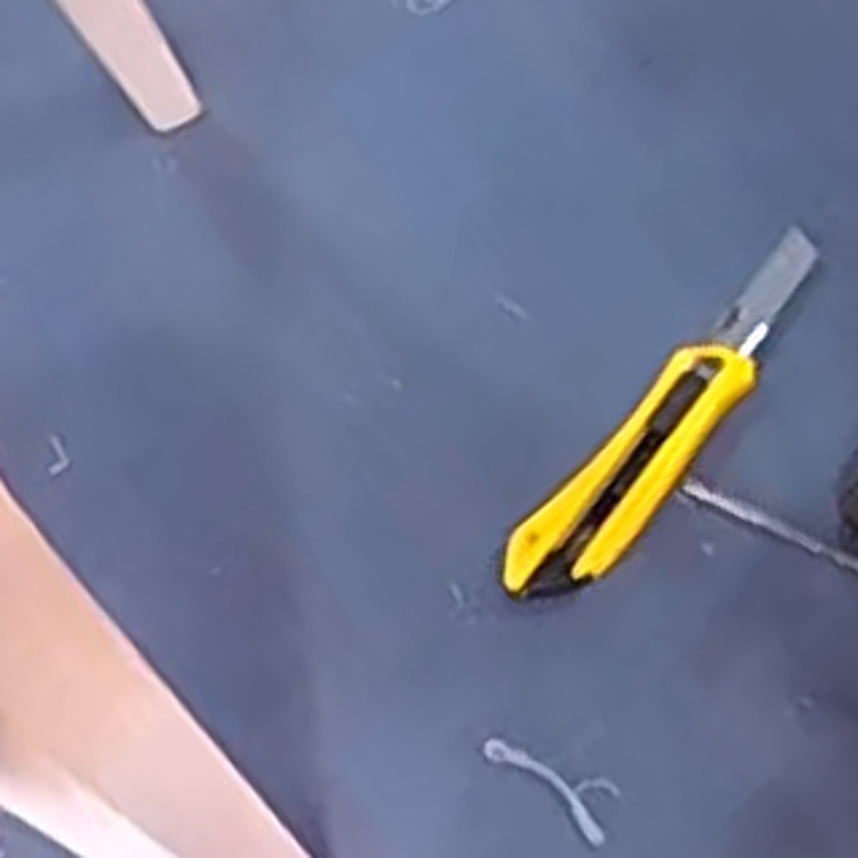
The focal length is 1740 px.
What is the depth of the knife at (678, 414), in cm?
73.1
